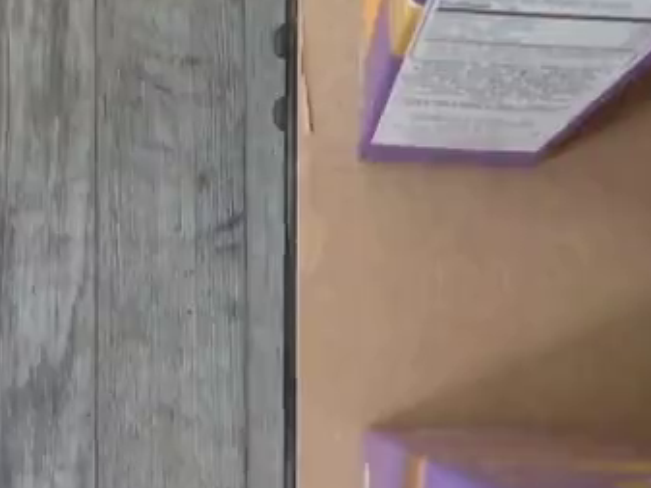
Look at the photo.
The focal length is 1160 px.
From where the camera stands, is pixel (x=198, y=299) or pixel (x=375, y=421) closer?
pixel (x=375, y=421)
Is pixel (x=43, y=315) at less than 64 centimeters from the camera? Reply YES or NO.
YES
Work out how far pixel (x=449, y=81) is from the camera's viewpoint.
~22.8 centimeters
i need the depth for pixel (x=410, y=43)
~20.4 centimeters
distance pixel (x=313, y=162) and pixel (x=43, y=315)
~11.4 centimeters
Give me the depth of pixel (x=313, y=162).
~31.2 centimeters
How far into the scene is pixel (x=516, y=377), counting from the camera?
~30.6 centimeters
